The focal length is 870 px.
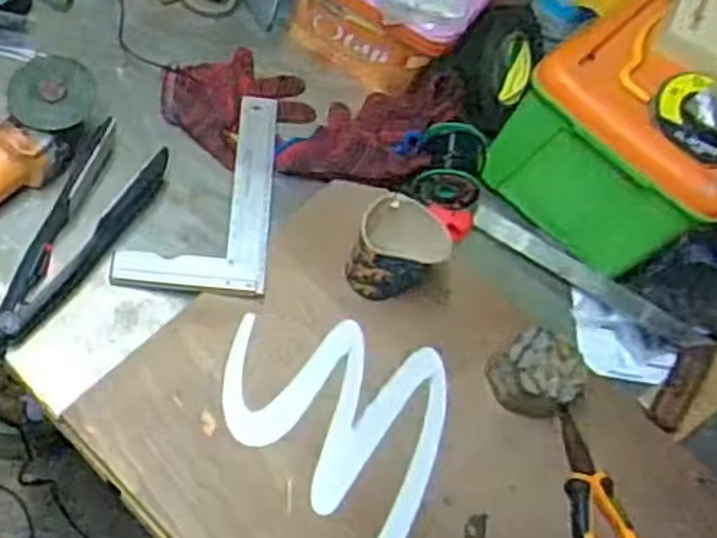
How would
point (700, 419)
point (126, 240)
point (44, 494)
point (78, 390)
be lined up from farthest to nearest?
point (44, 494), point (700, 419), point (126, 240), point (78, 390)

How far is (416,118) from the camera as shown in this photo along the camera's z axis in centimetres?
96.5

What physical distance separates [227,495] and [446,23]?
0.519 metres

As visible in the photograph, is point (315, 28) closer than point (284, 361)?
No

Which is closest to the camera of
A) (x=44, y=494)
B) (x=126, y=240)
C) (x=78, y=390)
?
(x=78, y=390)

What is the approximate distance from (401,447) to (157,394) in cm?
22.6

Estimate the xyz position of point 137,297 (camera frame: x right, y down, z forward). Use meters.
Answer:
(-0.211, 0.028, 0.811)

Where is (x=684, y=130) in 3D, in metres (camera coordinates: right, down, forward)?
(0.277, -0.124, 0.856)

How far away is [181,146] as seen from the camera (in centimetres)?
90.1

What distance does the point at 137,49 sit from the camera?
0.955 m

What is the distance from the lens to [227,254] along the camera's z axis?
84.0 centimetres

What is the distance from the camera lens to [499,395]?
852 millimetres

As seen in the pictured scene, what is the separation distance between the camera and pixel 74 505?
4.495ft

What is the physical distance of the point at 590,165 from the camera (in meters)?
0.887

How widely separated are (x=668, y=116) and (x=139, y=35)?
53.9 cm

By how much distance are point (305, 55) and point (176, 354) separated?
16.28 inches

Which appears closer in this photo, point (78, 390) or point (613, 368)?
point (78, 390)

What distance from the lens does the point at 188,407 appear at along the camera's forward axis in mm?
772

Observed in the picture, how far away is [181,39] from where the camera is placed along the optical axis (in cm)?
94.1

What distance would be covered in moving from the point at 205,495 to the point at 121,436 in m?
0.089

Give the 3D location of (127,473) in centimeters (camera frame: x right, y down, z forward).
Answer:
(-19.9, 17.8, 73.0)

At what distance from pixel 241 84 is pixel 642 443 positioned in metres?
0.550
